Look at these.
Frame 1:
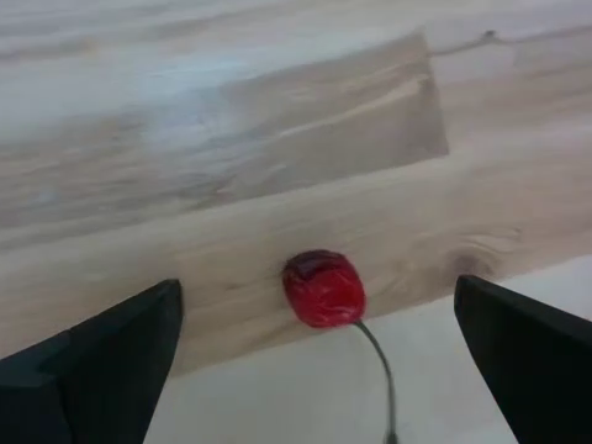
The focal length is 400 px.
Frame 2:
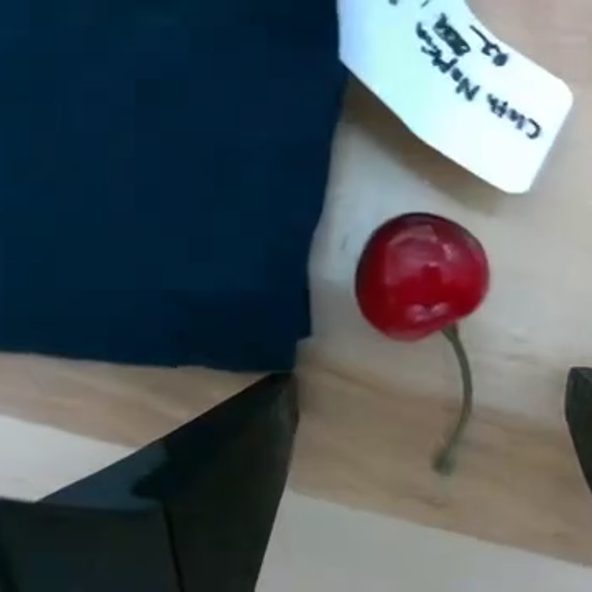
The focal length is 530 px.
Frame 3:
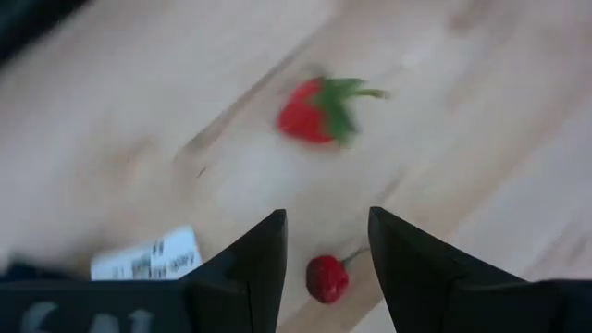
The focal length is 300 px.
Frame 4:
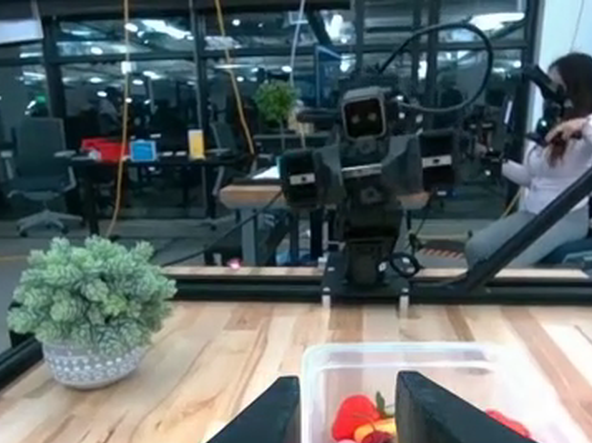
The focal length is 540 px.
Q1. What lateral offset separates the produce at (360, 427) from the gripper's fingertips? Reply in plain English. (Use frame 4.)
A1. The TCP must translate sideways to align with the produce at (360, 427), by 0.037m to the right.

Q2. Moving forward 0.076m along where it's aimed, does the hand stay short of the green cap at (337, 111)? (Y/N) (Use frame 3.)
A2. N.

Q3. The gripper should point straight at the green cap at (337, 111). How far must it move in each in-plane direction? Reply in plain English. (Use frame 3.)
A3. The in-plane displacement between the gripper axis and the green cap at (337, 111) amounts to 0.006m to the right and 0.034m up.

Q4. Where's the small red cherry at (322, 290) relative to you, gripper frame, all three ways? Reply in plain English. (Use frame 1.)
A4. The gripper-frame move from the fingertips to the small red cherry at (322, 290) is 0.001m to the right, 0.004m up and 0.004m back.

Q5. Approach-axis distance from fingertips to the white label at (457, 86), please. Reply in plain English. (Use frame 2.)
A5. The remaining forward travel before the fingers are even with the white label at (457, 86) is 0.015m.

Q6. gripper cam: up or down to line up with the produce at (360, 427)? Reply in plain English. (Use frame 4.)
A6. To aim directly at the produce at (360, 427), the end effector must shift, in its own camera frame, down.

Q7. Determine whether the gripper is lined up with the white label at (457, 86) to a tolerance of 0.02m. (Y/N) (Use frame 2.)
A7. N.

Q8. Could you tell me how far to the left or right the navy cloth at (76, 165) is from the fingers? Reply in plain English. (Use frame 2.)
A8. For the fingers to line up with the navy cloth at (76, 165), the hand should shift 0.062m to the left.

